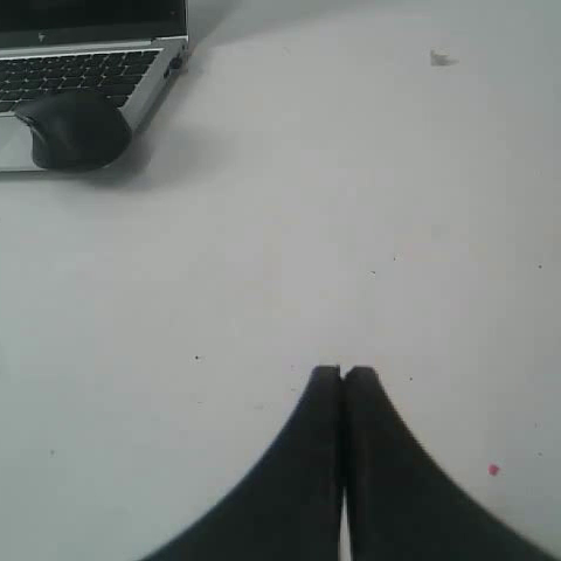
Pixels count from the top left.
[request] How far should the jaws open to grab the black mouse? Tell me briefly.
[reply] The black mouse: about 6.3 cm.
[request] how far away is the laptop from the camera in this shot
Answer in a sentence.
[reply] It's roughly 56.0 cm from the lens.
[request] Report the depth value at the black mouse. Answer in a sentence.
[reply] It's roughly 38.7 cm from the lens.
